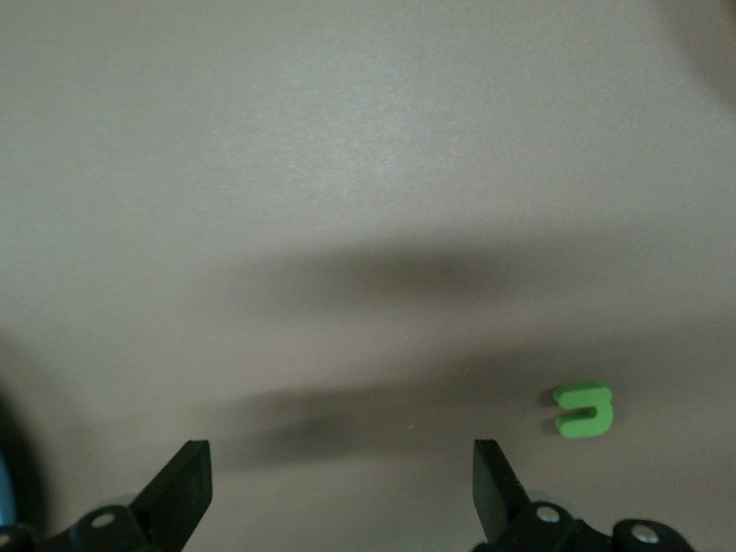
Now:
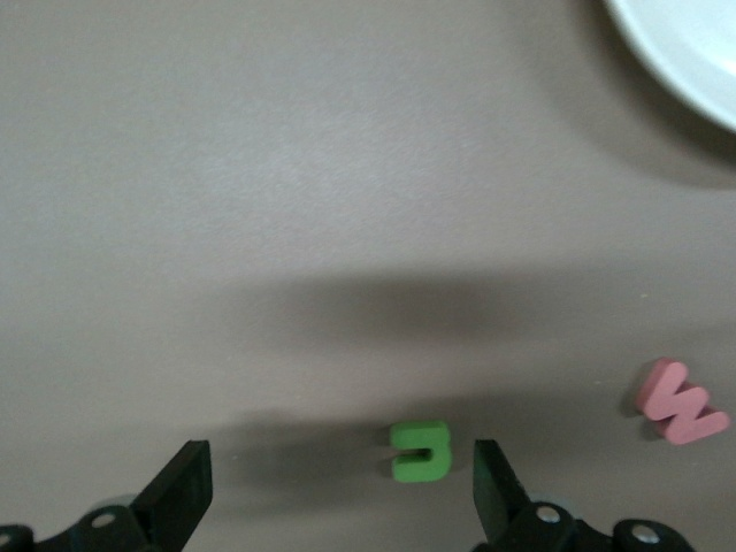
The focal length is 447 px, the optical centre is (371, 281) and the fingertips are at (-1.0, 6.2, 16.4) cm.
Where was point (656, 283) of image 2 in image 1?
out of view
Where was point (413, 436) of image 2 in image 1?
[578, 397]
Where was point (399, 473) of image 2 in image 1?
[565, 430]
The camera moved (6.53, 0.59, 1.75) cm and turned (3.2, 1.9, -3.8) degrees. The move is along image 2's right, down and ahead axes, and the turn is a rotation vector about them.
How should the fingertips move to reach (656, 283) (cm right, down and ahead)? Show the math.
Match in image 1: out of view, so can't triangulate
Depth: about 18.0 cm
Right of the camera = (x - centre x) * depth / focal length = (656 - 371) * 18.0 / 447 = 11.5 cm
Down from the camera = (y - centre y) * depth / focal length = (283 - 281) * 18.0 / 447 = 0.1 cm
From the fingertips = (right, down, depth) - fingertips = (11.5, 0.1, 18.0) - (-1.0, 6.2, 16.4) = (12.5, -6.1, 1.6) cm
Between the fingers? no
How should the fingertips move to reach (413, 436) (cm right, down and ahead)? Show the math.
Match in image 1: (578, 397)
Lens distortion: small
With the camera's turn undone = (578, 397) rotated by (-3.2, -1.9, 3.8) degrees = (555, 435)
Disparity in x = 555 - 413 = 142 px
Pixels from centre = 555 - 371 = 184 px
Depth = (focal length * move right - pixels from centre * move ahead) / disparity = (447 * 6.53 - 184 * 1.75) / 142 = (2918.91 - 322) / 142 = 2596.91 / 142 = 18.3 cm
Right of the camera = (x - centre x) * depth / focal length = (413 - 371) * 18.3 / 447 = 1.7 cm
Down from the camera = (y - centre y) * depth / focal length = (436 - 281) * 18.3 / 447 = 6.3 cm
From the fingertips = (right, down, depth) - fingertips = (1.7, 6.3, 18.3) - (-1.0, 6.2, 16.4) = (2.7, 0.1, 1.9) cm
Between the fingers? no
